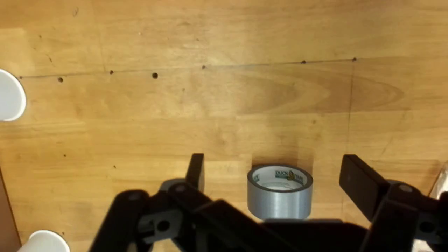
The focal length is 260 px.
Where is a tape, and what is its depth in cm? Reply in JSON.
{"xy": [279, 182], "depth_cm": 39.3}
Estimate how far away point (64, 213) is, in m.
0.494
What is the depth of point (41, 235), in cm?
50.4
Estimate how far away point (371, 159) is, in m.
0.394
